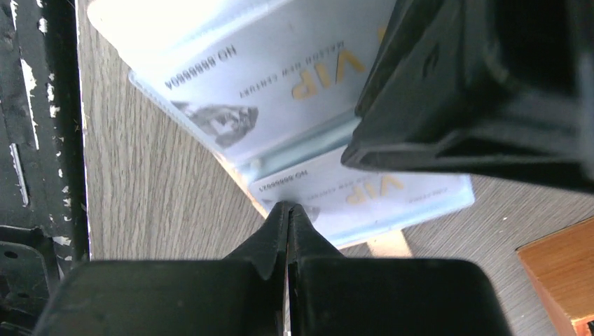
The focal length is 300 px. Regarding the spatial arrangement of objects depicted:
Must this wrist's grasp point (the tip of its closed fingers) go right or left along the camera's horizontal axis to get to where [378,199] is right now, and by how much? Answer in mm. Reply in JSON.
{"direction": "right", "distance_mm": 44}

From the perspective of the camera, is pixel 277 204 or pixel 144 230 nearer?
pixel 277 204

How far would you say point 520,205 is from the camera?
0.563 feet

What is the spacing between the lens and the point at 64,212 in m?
0.155

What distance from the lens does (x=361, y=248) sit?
18.6 centimetres

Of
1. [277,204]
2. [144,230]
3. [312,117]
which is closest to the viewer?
[312,117]

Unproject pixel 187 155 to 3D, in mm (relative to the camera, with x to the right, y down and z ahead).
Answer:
(-49, -8, 139)

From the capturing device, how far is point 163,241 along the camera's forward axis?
0.173 m

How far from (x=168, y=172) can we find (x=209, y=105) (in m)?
0.050

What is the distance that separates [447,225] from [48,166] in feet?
0.692

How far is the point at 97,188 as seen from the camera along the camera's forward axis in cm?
14.8

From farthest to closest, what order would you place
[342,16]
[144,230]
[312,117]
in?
[144,230]
[312,117]
[342,16]

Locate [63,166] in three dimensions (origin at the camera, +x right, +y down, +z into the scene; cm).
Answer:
(-10.7, -0.3, 13.9)

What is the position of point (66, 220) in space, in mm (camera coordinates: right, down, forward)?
(-120, 26, 159)

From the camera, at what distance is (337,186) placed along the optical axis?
0.139 meters

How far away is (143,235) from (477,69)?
0.583ft

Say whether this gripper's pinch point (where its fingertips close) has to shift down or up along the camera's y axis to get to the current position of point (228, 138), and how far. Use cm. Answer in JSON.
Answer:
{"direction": "up", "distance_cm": 3.1}

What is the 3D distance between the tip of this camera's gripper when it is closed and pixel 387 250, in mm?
76

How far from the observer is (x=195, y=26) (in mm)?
97

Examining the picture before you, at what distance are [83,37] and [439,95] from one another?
0.121 metres

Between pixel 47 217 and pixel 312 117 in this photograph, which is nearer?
pixel 312 117

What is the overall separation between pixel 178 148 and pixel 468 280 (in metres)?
0.128

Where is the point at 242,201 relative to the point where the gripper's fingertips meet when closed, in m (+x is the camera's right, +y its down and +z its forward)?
(-0.023, -0.003, 0.009)

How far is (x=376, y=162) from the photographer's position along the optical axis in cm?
10.1

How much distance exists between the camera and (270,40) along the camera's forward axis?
10.0 centimetres

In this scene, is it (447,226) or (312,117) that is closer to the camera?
(312,117)

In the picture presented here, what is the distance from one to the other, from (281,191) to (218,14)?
0.077m
